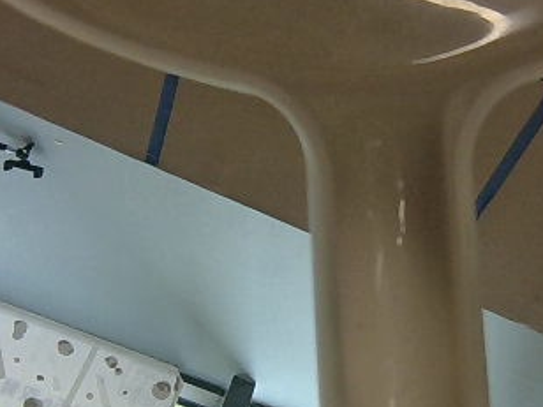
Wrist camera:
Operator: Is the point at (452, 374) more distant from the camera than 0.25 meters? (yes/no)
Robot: No
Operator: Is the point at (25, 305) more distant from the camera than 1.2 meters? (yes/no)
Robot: Yes
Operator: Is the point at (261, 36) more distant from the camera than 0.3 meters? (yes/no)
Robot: No
